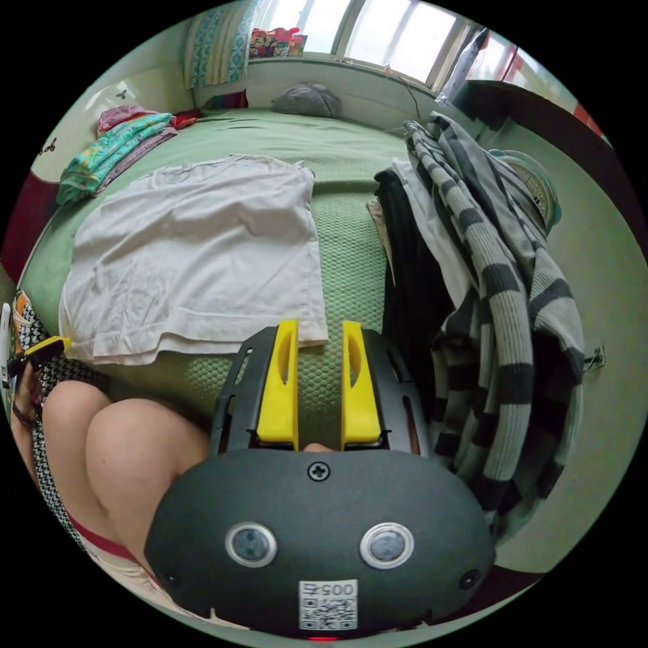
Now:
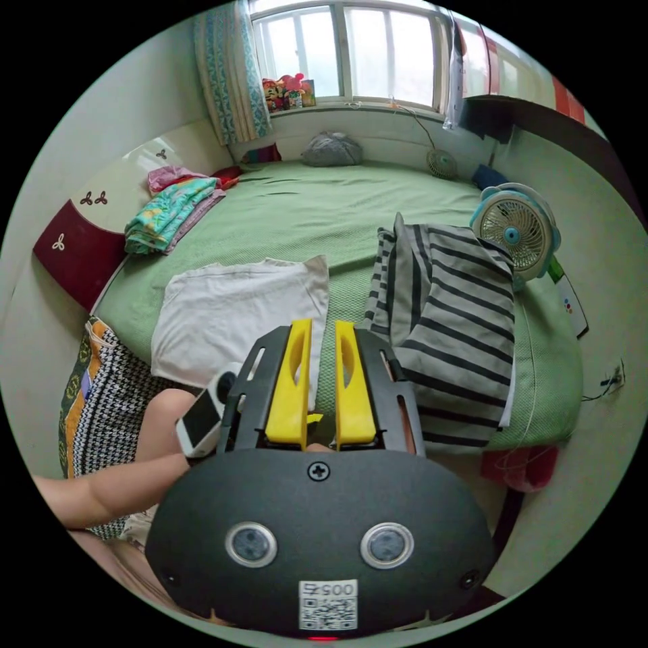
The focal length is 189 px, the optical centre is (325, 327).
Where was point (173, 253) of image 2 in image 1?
[102, 194]
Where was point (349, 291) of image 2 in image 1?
[338, 215]
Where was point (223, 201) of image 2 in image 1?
[173, 138]
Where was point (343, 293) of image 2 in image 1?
[332, 215]
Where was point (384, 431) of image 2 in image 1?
on the gripper
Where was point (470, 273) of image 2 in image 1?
[516, 201]
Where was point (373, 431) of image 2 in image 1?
on the gripper
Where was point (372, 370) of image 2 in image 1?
moved
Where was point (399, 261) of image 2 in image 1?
[462, 144]
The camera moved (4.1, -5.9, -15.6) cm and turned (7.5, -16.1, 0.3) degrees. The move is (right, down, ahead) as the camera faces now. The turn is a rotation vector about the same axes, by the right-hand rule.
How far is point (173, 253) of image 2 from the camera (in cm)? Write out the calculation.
Same point in image 1: (102, 194)
Lens distortion: too large to triangulate
Estimated depth ≈ 61.3 cm
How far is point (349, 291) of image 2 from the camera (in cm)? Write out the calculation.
Same point in image 1: (338, 215)
Lens distortion: too large to triangulate
Estimated depth ≈ 42.1 cm
